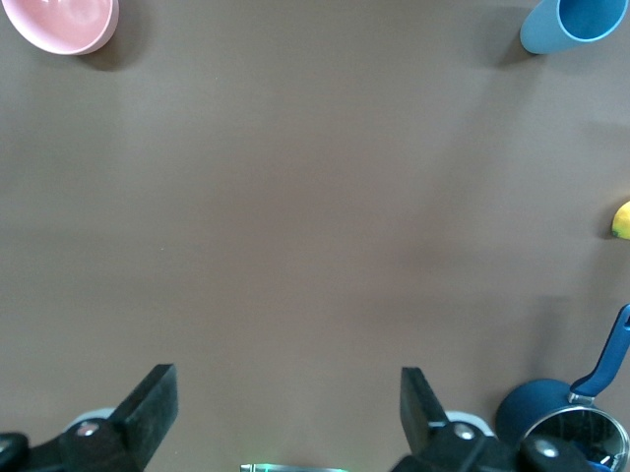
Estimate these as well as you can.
measured depth of the surface at 609,194: 22.5 inches
closer to camera (the surface at 464,79 vs the surface at 465,372): the surface at 464,79
camera proximity the surface at 431,264 vs the surface at 135,403: the surface at 135,403
the surface at 71,243 → the surface at 431,264 length: 22.1 inches
est. distance the surface at 144,57 to the surface at 135,403: 21.4 inches
